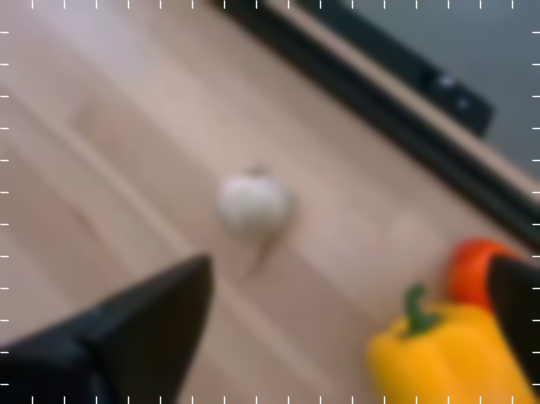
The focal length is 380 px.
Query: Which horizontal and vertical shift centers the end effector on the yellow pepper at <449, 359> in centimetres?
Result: Approximately 5.4 centimeters right and 7.2 centimeters down.
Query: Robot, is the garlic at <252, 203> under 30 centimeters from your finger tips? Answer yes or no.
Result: Yes.
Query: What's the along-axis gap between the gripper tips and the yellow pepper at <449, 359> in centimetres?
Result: 4.9 centimeters along the approach axis.
